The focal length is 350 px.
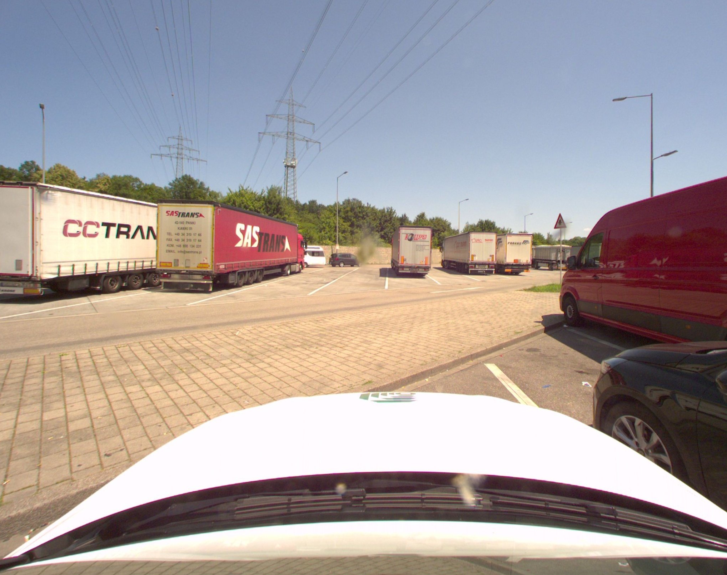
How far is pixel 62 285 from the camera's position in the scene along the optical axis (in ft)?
43.6

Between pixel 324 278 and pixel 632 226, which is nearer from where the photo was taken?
pixel 632 226

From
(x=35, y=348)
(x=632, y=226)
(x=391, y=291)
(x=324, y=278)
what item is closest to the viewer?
(x=632, y=226)

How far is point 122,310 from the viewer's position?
453 inches

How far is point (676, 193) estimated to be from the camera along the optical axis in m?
4.67

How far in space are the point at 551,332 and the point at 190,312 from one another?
32.0 ft

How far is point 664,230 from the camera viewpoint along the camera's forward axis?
481 centimetres

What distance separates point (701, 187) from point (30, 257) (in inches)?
676

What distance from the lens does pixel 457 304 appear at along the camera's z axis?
10.6m

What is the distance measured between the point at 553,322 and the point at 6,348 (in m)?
10.6

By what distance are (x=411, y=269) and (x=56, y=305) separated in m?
22.0

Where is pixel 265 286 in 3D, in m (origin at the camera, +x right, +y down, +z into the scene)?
(-5.23, -0.07, 19.07)

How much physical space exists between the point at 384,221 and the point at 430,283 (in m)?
37.9

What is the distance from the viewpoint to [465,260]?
106 feet

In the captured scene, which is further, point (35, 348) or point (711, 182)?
point (35, 348)

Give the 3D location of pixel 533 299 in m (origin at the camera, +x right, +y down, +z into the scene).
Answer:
(6.02, 0.41, 11.94)

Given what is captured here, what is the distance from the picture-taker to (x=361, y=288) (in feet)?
61.5

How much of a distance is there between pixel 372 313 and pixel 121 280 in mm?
13040

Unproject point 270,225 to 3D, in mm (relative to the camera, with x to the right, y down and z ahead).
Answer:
(-5837, -3911, 22287)

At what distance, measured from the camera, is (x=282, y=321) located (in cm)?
783

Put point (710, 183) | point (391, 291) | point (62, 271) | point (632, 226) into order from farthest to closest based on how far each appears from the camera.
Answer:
point (391, 291)
point (62, 271)
point (632, 226)
point (710, 183)

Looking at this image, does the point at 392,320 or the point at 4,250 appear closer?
the point at 392,320

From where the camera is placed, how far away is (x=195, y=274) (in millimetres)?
17011
